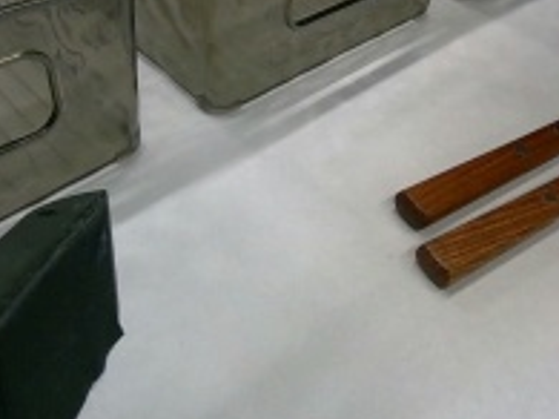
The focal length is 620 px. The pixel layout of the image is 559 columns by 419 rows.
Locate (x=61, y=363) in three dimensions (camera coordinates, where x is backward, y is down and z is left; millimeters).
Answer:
(-79, 19, 27)

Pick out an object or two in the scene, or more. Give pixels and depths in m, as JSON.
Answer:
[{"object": "knife", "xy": [554, 139], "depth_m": 0.260}]

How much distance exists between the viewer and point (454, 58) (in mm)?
307

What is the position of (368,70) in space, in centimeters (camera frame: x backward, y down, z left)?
(-29.2, -6.6, -4.2)

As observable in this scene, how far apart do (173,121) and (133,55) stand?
5.0 centimetres

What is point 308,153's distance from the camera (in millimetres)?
251

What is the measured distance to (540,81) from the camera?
0.30 metres

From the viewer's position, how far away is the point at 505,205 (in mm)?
232

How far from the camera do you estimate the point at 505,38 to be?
1.064ft

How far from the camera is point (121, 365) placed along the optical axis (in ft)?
0.61

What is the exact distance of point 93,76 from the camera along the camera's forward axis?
0.651ft

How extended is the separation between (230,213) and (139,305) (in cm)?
4.8

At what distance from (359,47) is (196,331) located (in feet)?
0.57

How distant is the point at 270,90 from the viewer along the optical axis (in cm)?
27.3

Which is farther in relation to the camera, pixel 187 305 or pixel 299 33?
pixel 299 33

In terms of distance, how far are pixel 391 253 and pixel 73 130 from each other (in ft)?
0.39

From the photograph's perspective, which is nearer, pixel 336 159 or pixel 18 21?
pixel 18 21
